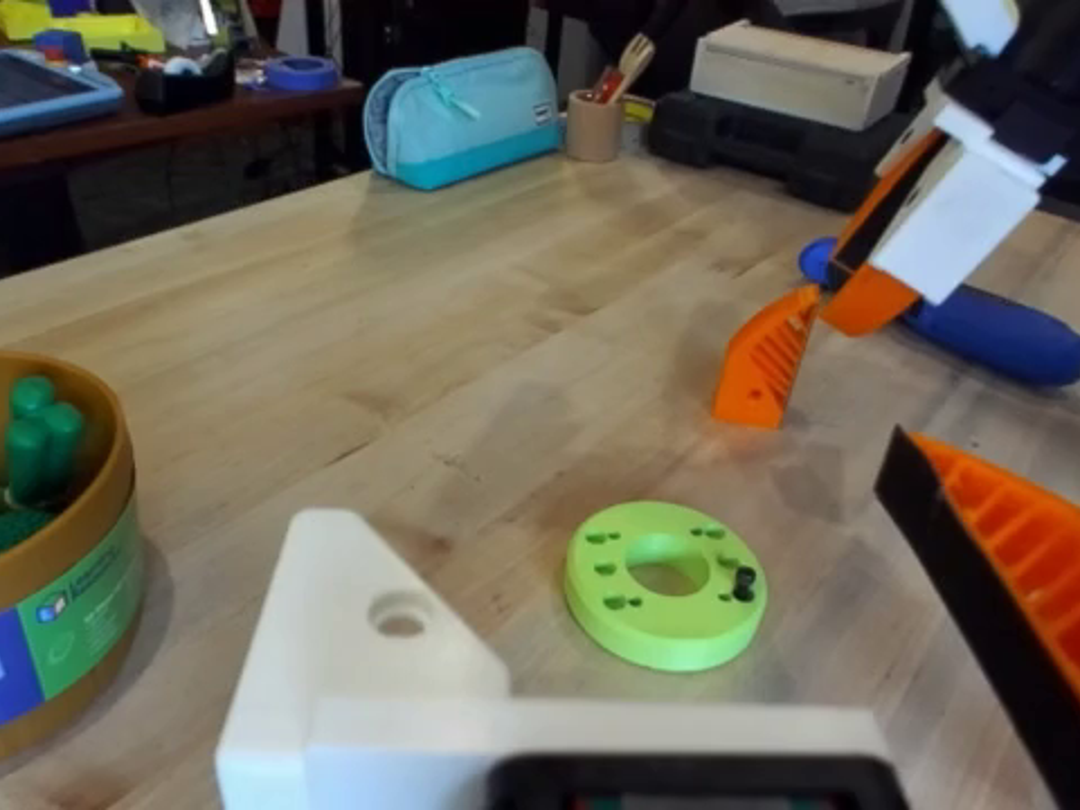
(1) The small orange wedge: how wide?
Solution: ~1.6 inches.
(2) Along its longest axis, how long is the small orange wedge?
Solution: ~3.2 inches.
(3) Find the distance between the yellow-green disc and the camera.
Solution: ~14.5 inches.
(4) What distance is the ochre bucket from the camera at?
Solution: ~10.4 inches.
